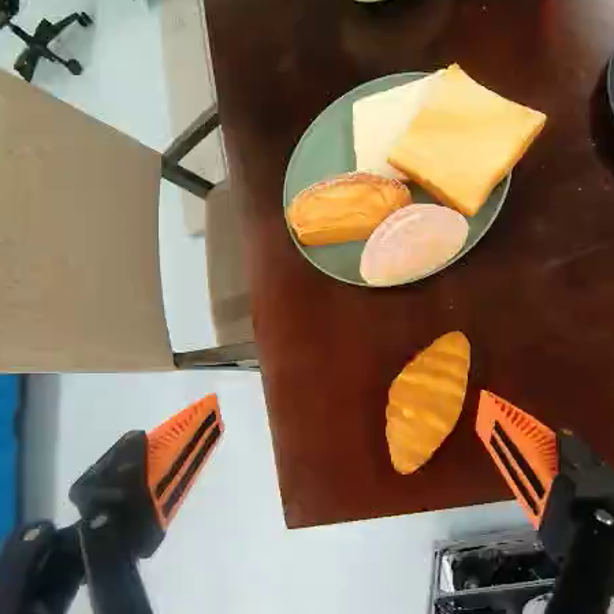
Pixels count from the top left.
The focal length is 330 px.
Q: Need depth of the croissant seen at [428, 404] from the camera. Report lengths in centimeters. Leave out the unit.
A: 29.2
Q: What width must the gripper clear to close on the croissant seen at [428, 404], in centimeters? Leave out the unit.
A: 7.0
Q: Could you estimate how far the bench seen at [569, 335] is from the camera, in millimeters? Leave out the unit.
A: 303
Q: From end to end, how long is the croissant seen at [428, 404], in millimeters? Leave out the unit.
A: 128
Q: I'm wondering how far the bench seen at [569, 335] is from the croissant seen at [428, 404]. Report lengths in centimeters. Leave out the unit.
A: 14.9
